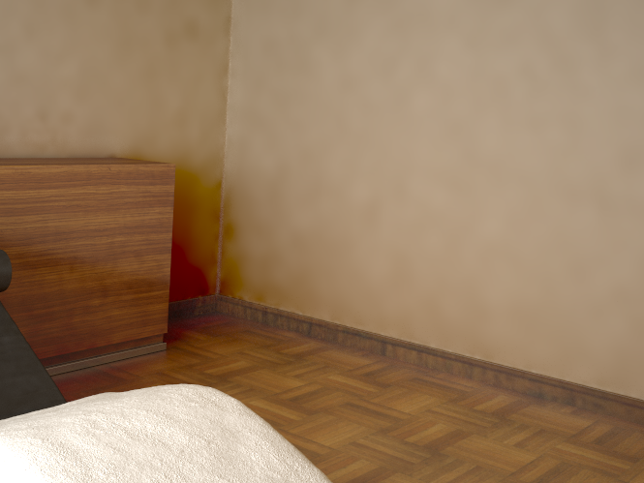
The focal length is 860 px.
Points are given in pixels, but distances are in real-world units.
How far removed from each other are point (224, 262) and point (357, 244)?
95cm

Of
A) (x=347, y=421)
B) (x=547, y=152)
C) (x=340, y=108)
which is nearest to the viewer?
(x=347, y=421)

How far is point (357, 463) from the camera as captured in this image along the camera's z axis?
3.02 meters

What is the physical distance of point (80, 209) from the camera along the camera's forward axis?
364 centimetres

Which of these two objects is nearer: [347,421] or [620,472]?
[620,472]

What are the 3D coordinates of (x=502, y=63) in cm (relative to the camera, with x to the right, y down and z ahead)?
(81, -80, 384)

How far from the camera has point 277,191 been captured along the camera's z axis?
4.70 metres

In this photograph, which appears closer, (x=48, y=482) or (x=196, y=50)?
(x=48, y=482)

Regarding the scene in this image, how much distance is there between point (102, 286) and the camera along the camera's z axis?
3.79 m

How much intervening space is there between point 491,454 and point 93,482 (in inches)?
75.6

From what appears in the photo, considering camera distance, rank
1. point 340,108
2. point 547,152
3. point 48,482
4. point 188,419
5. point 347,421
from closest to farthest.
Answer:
1. point 48,482
2. point 188,419
3. point 347,421
4. point 547,152
5. point 340,108

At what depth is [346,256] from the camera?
4.45m

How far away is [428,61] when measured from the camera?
4059 millimetres

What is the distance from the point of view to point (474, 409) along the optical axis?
3653mm

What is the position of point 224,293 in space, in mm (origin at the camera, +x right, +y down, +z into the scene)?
(-568, 299, 5006)

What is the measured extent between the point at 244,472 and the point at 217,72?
335 cm

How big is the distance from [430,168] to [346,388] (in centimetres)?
110

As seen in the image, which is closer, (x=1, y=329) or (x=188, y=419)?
(x=188, y=419)

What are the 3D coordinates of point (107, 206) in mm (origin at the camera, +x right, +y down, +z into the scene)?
(-948, -151, 3750)

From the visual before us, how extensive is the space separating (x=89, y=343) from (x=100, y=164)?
0.79 meters

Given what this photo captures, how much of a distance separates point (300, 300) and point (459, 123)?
4.34 feet

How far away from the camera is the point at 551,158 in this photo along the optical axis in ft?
12.3

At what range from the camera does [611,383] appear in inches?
145
